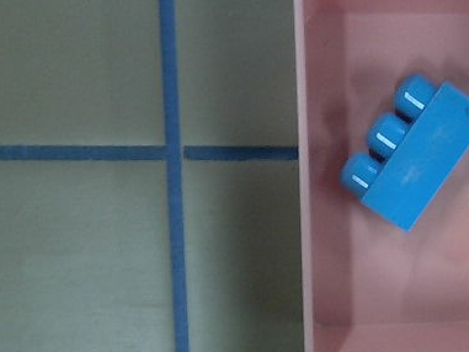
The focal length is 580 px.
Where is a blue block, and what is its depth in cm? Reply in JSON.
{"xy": [416, 145], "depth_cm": 36.9}
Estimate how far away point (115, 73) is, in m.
0.397
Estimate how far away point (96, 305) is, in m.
0.409
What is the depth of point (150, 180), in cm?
40.1
